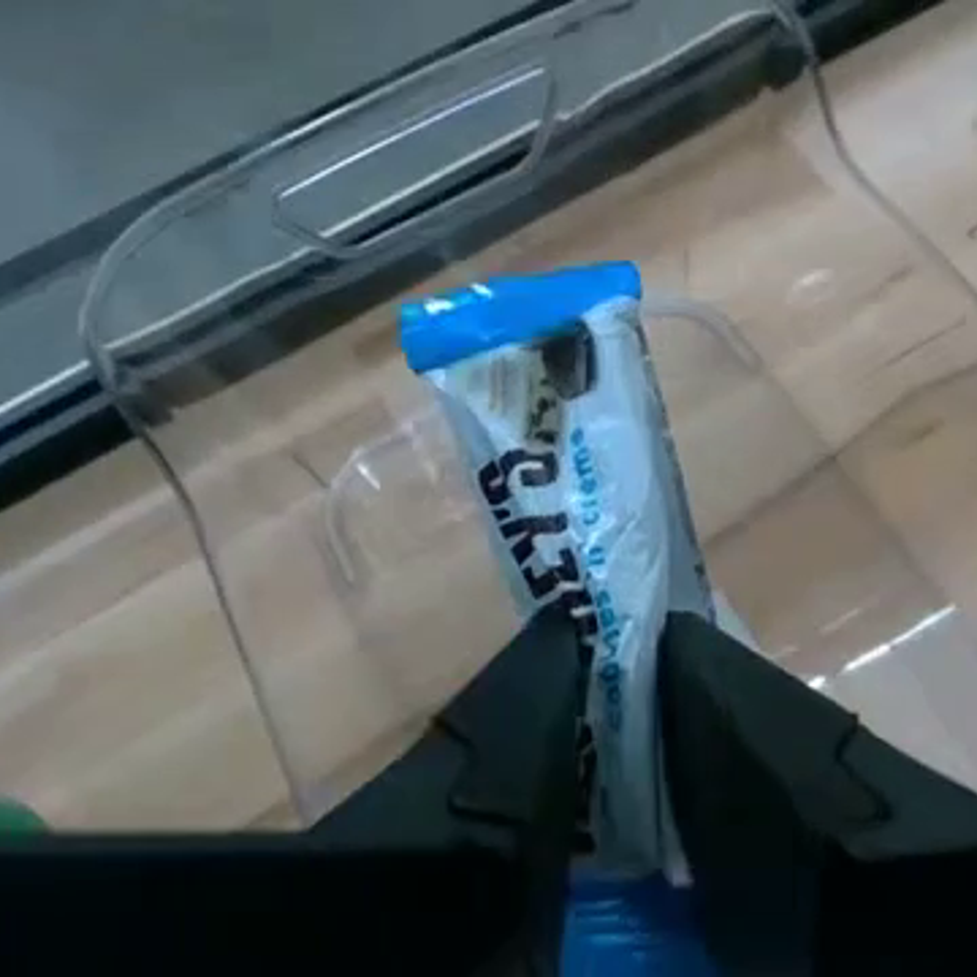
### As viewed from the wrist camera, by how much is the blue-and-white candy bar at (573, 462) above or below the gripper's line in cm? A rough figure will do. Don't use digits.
up: two centimetres

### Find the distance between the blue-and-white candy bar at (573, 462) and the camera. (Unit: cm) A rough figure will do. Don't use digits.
eleven centimetres

